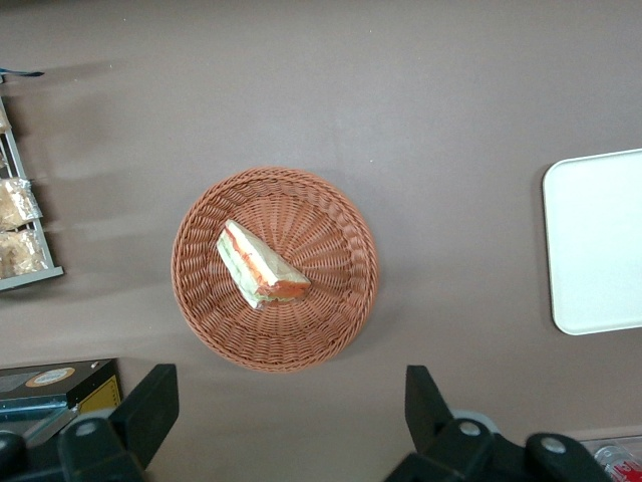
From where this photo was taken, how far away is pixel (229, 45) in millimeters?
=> 560 mm.
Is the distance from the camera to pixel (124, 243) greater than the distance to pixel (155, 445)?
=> Yep.
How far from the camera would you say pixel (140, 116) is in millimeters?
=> 578 mm.
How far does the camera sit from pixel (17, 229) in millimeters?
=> 575 mm.
